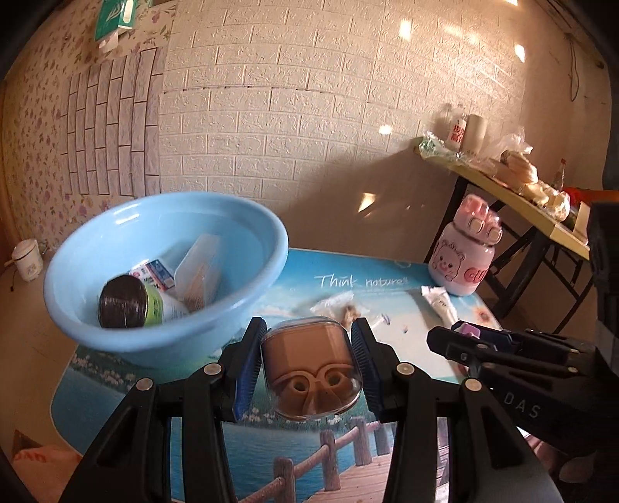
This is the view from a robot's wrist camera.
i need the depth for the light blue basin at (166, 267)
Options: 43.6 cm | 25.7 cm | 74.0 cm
25.7 cm
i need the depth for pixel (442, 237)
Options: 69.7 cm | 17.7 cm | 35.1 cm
35.1 cm
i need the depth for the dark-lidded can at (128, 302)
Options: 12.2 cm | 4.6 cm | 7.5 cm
12.2 cm
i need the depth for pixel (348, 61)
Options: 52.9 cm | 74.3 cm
52.9 cm
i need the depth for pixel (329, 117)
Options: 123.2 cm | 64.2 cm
64.2 cm
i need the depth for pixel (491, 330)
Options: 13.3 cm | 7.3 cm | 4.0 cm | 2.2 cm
13.3 cm
